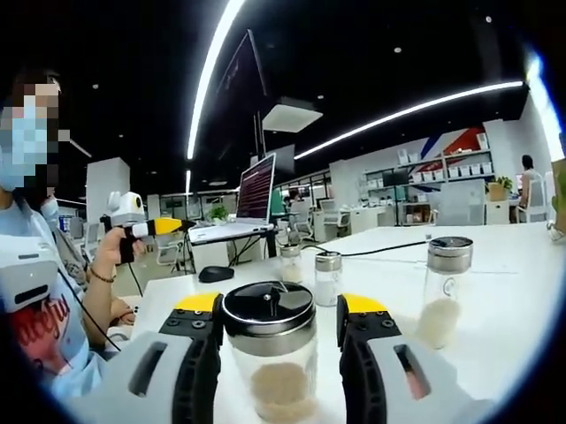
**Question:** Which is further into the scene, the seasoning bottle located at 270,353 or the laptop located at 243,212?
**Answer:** laptop

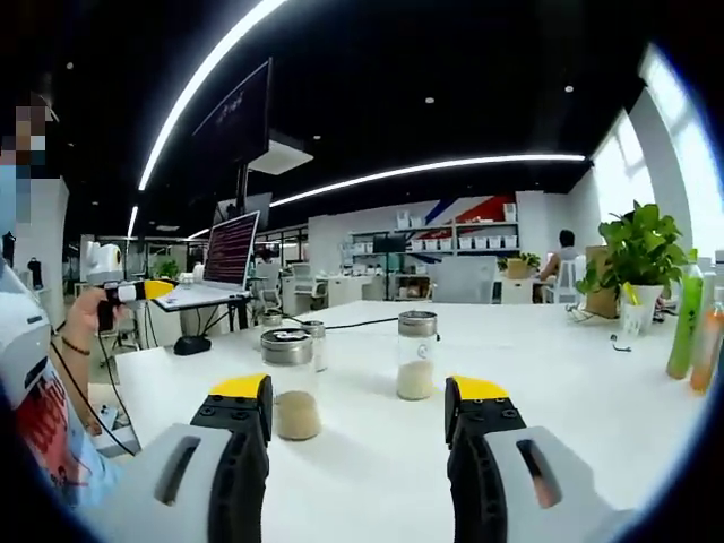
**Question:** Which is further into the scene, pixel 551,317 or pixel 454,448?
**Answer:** pixel 551,317

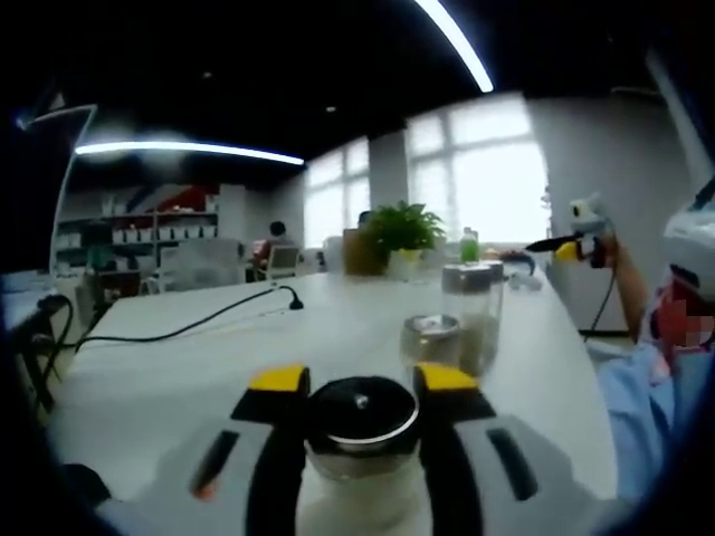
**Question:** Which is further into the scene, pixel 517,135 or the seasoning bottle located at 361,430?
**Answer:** pixel 517,135

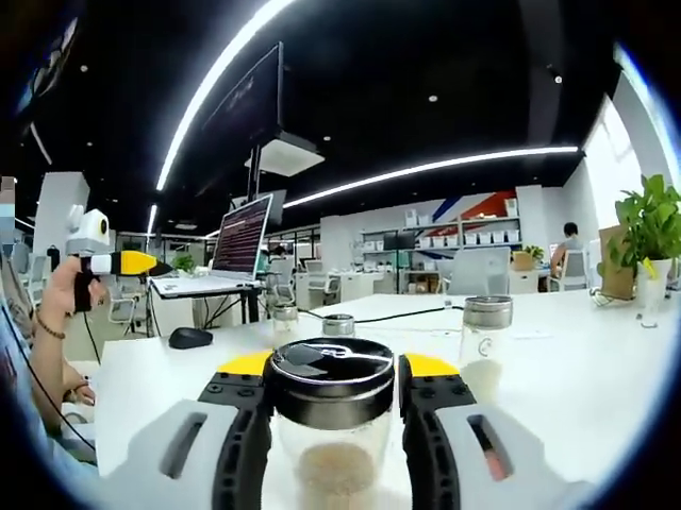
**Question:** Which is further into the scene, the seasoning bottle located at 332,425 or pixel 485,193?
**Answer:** pixel 485,193

